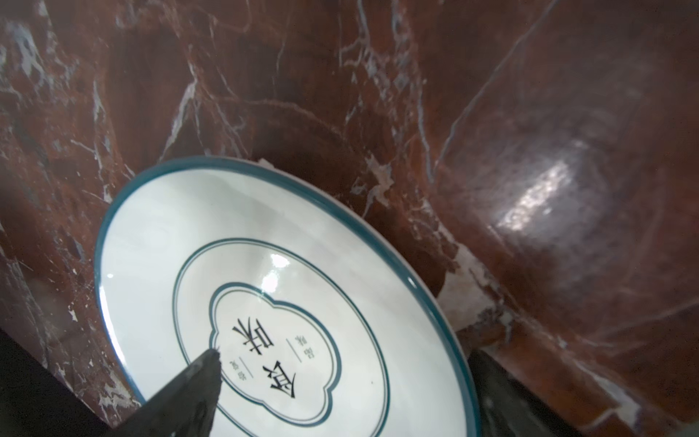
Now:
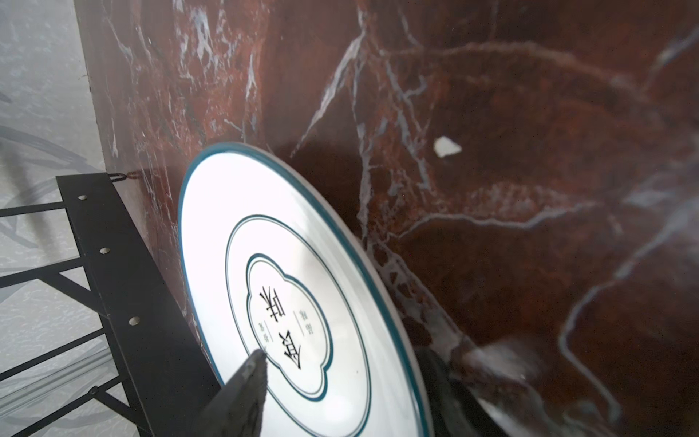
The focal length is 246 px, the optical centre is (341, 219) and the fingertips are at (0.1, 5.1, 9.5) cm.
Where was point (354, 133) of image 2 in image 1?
[203, 155]
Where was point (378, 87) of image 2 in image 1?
[214, 122]
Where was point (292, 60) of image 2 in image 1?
[139, 93]
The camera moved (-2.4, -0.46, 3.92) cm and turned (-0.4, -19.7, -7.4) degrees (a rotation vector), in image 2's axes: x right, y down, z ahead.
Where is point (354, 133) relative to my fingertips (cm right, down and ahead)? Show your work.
Same point in image 1: (203, 155)
Lens distortion: small
With the camera's turn undone = (203, 155) rotated by (0.4, 19.7, 7.4) degrees = (307, 150)
Disparity in x = 307 - 354 = -47 px
Pixels from centre = 307 - 341 = -34 px
Depth = (focal length * move right - pixels from centre * move ahead) / disparity = (246 * (-2.4) - (-34) * 3.92) / (-47) = (-590.4 - (-133.28)) / (-47) = -457.12 / (-47) = 9.7 cm
Right of the camera: about 0.5 cm
Down from the camera: about -3.2 cm
Offset = (right, down, depth) - fingertips = (0.5, -3.2, 9.7) - (0.1, 5.1, 9.5) = (0.4, -8.3, 0.2) cm
Between the fingers? no
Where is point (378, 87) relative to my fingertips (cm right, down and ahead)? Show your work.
Same point in image 1: (214, 122)
Lens distortion: small
With the camera's turn undone = (214, 122) rotated by (0.4, 19.7, 7.4) degrees = (320, 121)
Disparity in x = 320 - 378 = -58 px
Pixels from centre = 320 - 341 = -21 px
Depth = (focal length * move right - pixels from centre * move ahead) / disparity = (246 * (-2.4) - (-21) * 3.92) / (-58) = (-590.4 - (-82.32)) / (-58) = -508.08 / (-58) = 8.8 cm
Right of the camera: about 1.3 cm
Down from the camera: about -4.4 cm
Offset = (right, down, depth) - fingertips = (1.3, -4.4, 8.8) - (0.1, 5.1, 9.5) = (1.2, -9.5, -0.7) cm
Between the fingers? no
